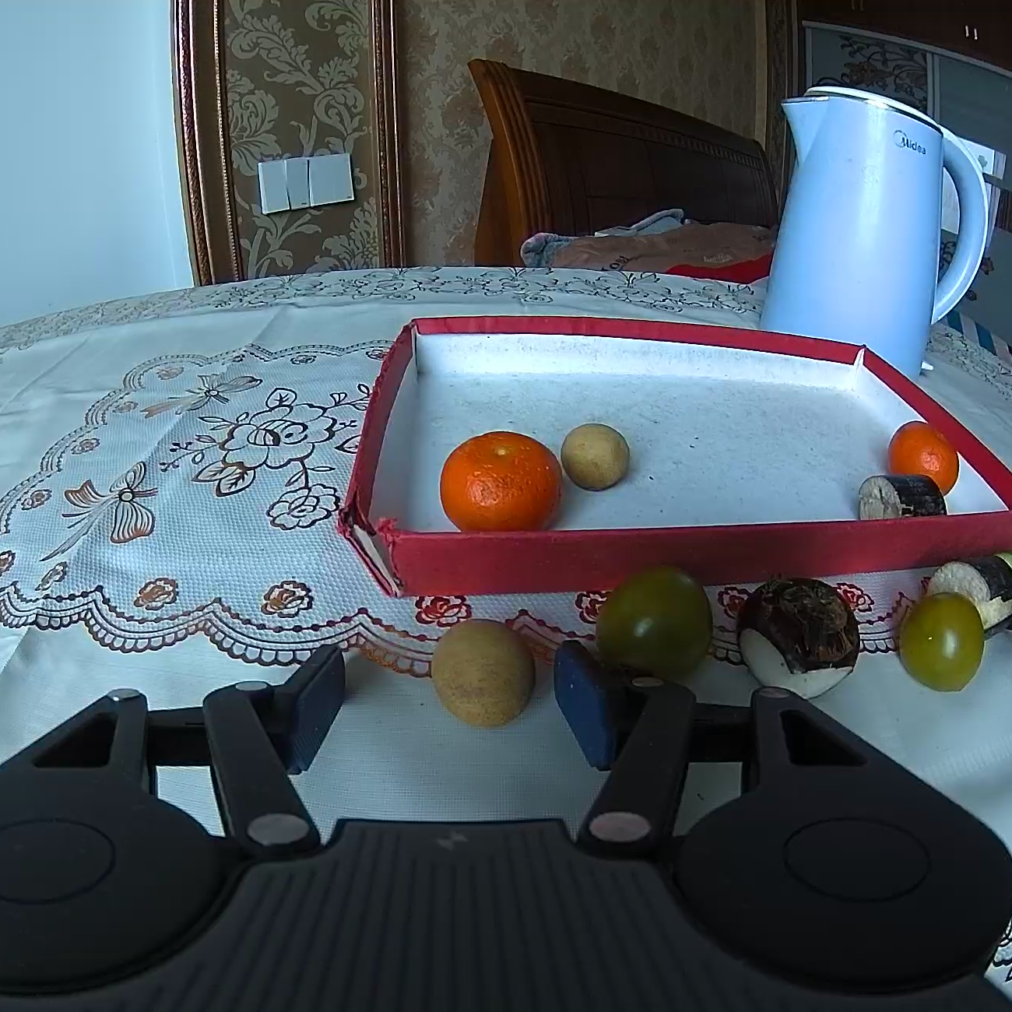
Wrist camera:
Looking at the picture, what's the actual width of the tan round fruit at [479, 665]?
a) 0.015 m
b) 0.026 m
b
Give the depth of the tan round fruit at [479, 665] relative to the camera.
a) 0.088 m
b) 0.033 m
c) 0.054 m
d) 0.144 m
d
